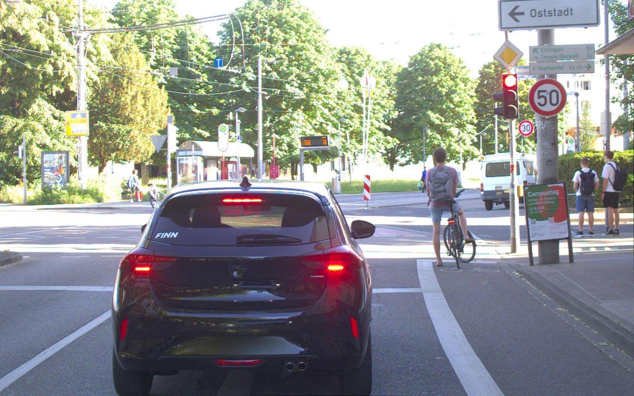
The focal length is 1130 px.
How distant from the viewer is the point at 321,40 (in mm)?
76060

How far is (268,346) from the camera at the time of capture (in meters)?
6.91

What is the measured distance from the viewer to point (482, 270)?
17.4m

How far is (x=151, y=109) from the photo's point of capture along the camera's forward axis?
63322 mm

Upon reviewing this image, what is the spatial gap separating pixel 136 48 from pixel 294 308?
5841 cm

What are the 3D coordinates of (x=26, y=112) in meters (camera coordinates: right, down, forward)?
(-15.74, -4.44, 61.72)

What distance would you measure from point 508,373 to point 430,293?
5.46 m

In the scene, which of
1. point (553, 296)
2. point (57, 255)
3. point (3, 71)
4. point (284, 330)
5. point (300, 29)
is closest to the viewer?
point (284, 330)

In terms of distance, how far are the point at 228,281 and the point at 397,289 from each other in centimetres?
775

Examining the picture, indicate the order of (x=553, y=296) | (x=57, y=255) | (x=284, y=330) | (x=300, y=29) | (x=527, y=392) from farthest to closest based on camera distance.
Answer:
(x=300, y=29) → (x=57, y=255) → (x=553, y=296) → (x=527, y=392) → (x=284, y=330)

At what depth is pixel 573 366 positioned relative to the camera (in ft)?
28.9

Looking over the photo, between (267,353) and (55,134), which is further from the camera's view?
(55,134)

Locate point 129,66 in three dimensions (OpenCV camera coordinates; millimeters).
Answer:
(-10444, -7119, 63734)

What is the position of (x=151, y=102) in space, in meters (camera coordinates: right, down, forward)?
(-9.06, -5.03, 62.81)

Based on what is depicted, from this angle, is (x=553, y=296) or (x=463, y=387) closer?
(x=463, y=387)

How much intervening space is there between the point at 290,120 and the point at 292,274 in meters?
71.4

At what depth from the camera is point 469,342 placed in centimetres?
1008

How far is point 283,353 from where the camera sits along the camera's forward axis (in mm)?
6913

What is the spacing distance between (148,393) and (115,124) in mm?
56196

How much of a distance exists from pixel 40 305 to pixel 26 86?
48220mm

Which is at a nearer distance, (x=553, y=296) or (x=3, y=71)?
(x=553, y=296)

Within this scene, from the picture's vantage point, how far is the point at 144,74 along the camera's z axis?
6300 cm

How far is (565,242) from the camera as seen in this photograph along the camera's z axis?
23393 millimetres
